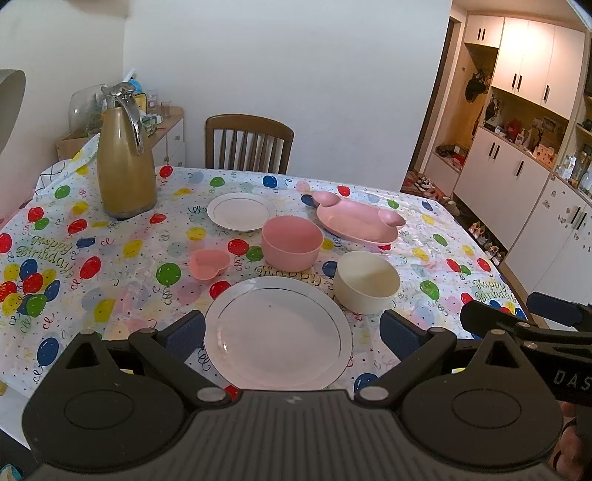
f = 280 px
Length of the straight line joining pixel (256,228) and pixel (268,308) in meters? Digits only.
0.205
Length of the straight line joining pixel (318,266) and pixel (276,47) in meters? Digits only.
1.093
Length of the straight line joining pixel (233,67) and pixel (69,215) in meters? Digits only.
1.011
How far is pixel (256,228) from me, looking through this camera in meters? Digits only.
0.569
